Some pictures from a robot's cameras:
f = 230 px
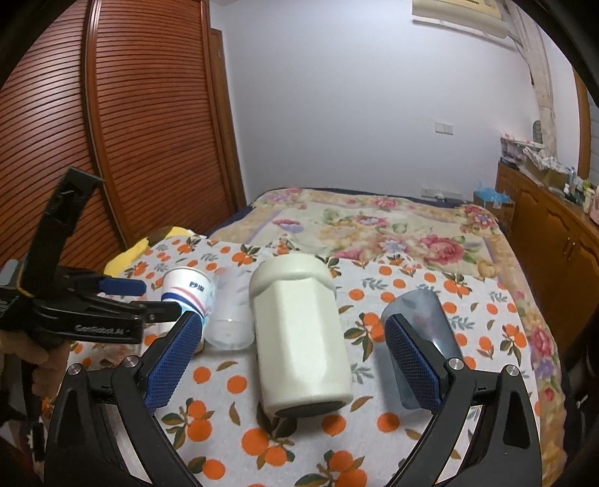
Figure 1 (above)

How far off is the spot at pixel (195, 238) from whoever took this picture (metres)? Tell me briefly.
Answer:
It's roughly 0.45 m from the lens.
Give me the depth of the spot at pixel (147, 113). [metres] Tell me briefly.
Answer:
Maybe 0.67 m.
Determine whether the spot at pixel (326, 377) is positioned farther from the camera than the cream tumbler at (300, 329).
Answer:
nope
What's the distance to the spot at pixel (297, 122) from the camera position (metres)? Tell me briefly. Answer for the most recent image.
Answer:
Maybe 1.84 m.
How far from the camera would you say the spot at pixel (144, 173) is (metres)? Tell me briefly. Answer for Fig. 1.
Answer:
I'd say 0.74 m.
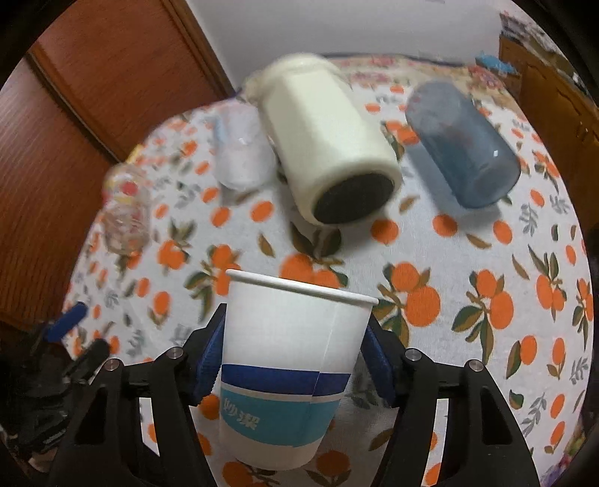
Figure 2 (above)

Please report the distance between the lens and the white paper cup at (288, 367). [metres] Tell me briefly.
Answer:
0.08 m.
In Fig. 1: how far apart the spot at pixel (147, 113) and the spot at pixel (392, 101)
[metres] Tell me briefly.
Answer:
They're about 1.73 m apart.
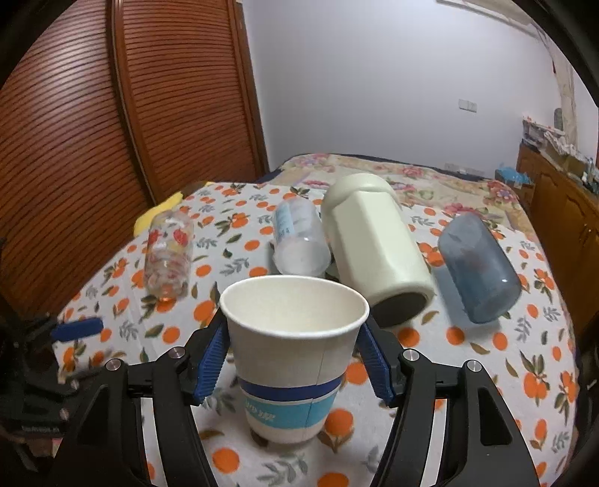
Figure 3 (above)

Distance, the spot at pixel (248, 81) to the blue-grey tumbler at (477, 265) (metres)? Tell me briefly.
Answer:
~1.34 m
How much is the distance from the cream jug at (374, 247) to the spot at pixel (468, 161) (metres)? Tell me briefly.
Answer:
~2.14 m
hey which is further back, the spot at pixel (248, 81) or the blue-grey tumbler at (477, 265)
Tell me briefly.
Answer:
The spot at pixel (248, 81) is deeper.
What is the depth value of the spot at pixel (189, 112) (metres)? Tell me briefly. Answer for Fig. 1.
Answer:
Maybe 0.88 m.
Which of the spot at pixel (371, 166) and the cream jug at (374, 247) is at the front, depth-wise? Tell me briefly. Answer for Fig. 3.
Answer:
It looks like the cream jug at (374, 247) is nearer.
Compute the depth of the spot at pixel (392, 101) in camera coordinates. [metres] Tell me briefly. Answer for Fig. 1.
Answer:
Estimated at 1.46 m.
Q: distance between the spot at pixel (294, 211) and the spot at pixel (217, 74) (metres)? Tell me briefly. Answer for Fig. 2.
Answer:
My estimate is 1.31 m.
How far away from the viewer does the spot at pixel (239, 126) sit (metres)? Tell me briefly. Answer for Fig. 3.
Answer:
About 1.09 m from the camera.
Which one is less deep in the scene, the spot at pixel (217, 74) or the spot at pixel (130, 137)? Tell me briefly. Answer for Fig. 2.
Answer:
The spot at pixel (130, 137) is in front.
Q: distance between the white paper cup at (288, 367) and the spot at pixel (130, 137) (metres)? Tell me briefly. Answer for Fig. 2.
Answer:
Close to 0.93 m.
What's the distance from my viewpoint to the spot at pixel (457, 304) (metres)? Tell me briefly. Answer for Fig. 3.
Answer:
I'd estimate 0.18 m.
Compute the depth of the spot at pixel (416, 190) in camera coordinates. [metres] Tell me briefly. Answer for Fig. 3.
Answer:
The camera is 0.92 m from the spot at pixel (416, 190).
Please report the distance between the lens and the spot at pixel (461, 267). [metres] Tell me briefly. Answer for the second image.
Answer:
0.13 m from the camera.
